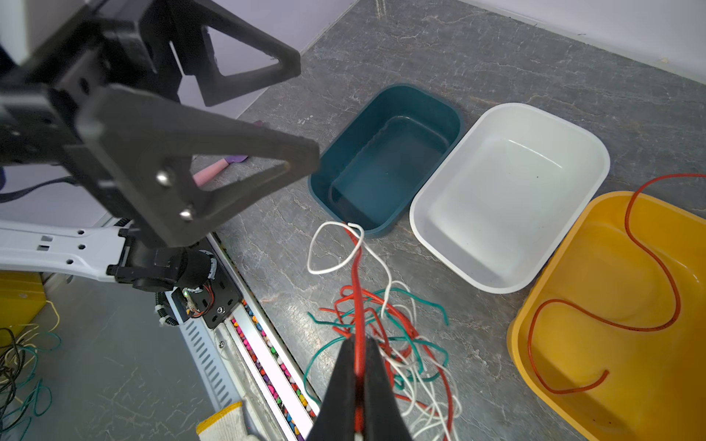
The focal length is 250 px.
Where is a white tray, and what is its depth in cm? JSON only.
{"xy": [503, 198], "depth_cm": 37.8}
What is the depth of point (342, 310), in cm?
38.2
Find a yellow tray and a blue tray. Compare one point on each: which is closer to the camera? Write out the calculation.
Yellow tray: pixel (648, 400), depth ≈ 26.7 cm
Blue tray: pixel (386, 153), depth ≈ 45.4 cm
Depths: 26.7 < 45.4
Answer: yellow tray
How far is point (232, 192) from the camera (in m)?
0.126
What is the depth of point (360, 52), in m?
0.570
